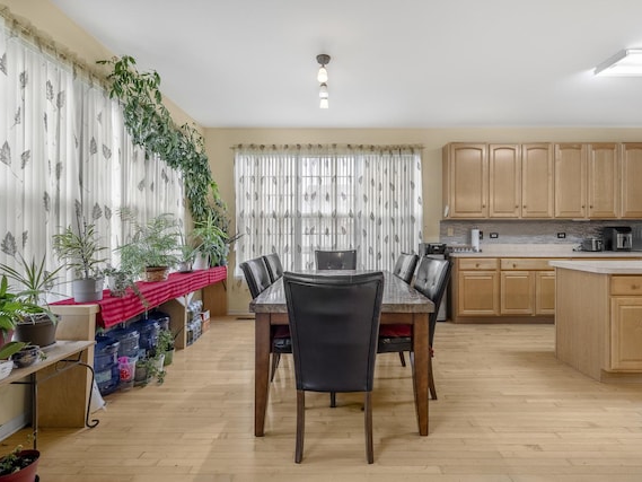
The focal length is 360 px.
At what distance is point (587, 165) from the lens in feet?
15.4

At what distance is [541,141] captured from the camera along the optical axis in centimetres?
496

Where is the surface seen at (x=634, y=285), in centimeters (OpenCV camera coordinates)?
(233, 33, 266)

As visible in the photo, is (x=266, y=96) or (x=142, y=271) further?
(x=266, y=96)

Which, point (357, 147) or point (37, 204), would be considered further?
point (357, 147)

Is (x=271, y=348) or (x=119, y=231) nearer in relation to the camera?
(x=271, y=348)

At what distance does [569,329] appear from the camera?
3.10 m

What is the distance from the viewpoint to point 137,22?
2550 millimetres

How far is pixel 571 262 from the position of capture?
9.84ft

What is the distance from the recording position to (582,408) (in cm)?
235

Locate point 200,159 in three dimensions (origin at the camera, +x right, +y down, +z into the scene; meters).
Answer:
(-1.38, -0.93, 4.06)

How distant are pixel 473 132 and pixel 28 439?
18.2ft

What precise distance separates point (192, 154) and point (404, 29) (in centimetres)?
251

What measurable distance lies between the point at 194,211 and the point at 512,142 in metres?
4.32

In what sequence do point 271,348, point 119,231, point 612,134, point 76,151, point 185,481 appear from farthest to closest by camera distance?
1. point 612,134
2. point 119,231
3. point 76,151
4. point 271,348
5. point 185,481

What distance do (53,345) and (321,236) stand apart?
347cm

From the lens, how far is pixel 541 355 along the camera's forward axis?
133 inches

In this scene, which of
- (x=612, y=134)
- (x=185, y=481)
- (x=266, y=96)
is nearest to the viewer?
(x=185, y=481)

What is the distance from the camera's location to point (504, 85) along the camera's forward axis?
361 cm

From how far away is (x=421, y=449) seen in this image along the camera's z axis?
6.18 feet

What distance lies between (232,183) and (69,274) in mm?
2842

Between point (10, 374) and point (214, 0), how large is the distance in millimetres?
2358

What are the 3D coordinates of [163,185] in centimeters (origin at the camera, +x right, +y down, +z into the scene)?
(-170, -60, 383)
